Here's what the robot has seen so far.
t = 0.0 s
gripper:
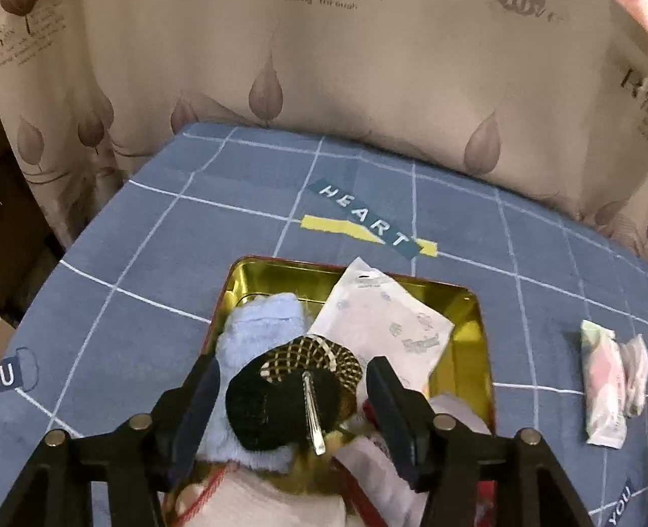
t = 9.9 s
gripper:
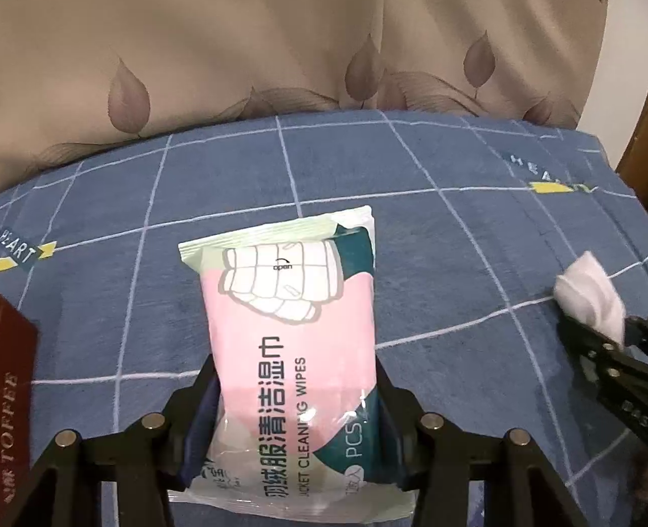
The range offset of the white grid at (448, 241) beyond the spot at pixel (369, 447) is 13.5 cm.
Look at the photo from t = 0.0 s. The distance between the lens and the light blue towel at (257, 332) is 17.7 cm.
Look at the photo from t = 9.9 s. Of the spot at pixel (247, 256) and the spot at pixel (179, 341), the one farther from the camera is the spot at pixel (179, 341).
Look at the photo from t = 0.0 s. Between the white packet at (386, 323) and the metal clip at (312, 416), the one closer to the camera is the metal clip.
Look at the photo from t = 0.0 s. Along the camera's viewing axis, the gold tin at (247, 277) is 20.1 cm out.
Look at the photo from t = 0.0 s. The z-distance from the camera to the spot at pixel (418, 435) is 6.9 cm.
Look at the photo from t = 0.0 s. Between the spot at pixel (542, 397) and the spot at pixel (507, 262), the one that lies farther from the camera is the spot at pixel (507, 262).
